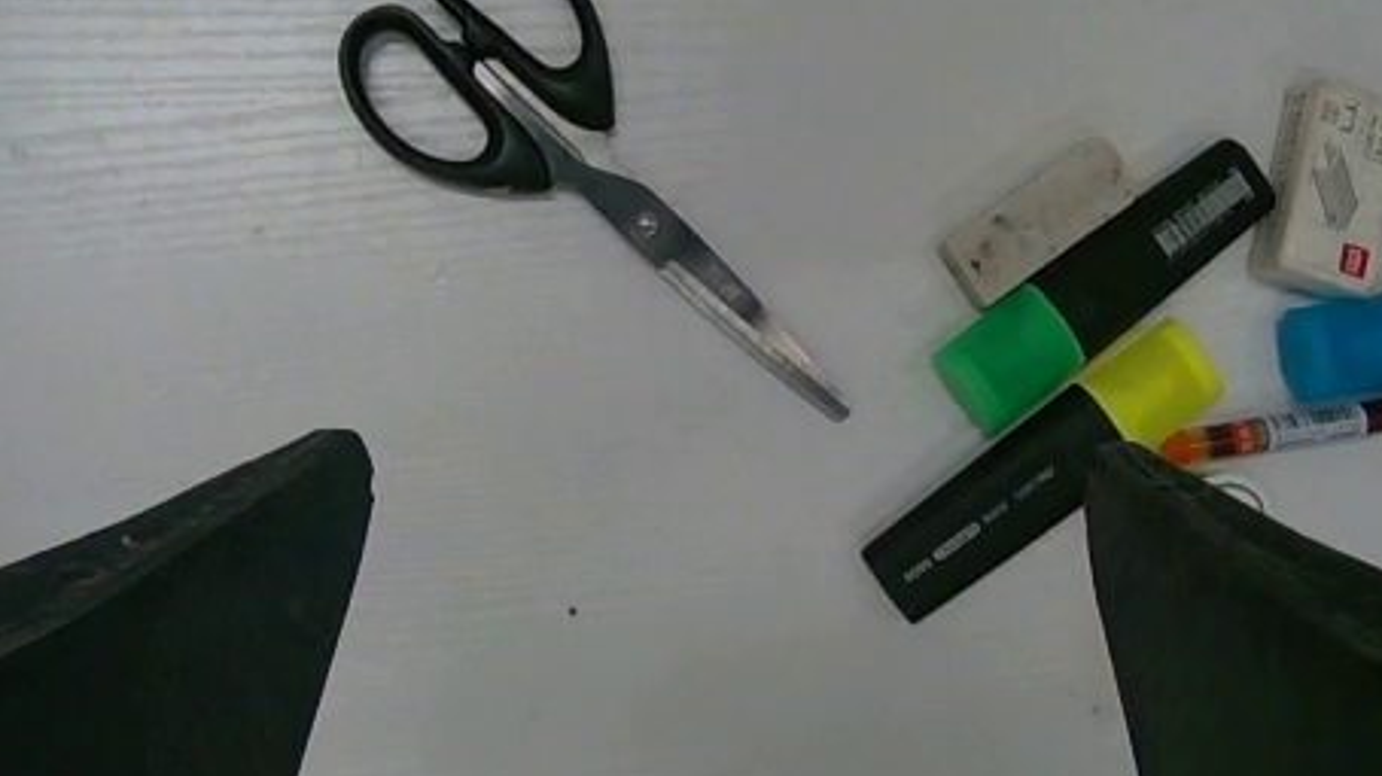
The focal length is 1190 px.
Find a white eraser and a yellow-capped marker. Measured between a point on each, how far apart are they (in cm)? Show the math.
White eraser: pixel (1033, 217), depth ≈ 31.1 cm
Yellow-capped marker: pixel (1021, 482), depth ≈ 30.5 cm
Offset in the image plane ≈ 6.9 cm
Depth offset = 31.1 - 30.5 = 0.6 cm
Distance = √(offset in the image plane² + depth offset²) = √(6.9² + 0.6²) = 6.9 cm
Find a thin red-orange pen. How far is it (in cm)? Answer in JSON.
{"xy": [1356, 418], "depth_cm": 32.6}
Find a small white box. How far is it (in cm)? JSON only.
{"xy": [1337, 184], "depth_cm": 31.9}
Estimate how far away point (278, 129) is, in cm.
29.4
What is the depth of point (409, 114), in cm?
29.8
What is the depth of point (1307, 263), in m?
0.32
